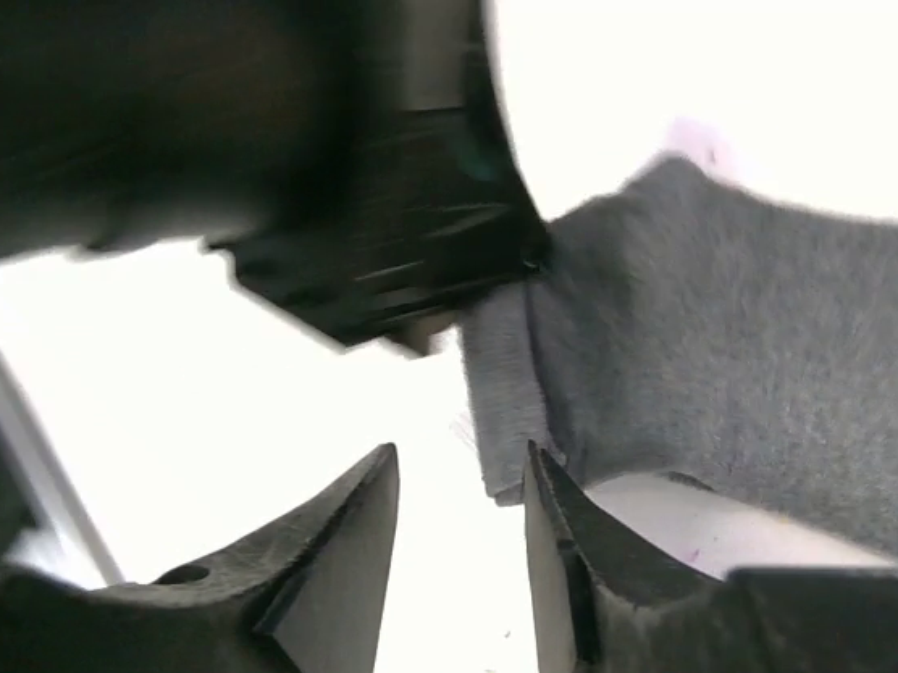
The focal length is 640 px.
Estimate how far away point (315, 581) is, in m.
0.081
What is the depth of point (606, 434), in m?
0.194
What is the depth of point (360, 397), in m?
0.242
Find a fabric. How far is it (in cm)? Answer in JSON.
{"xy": [782, 355], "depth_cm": 17.7}
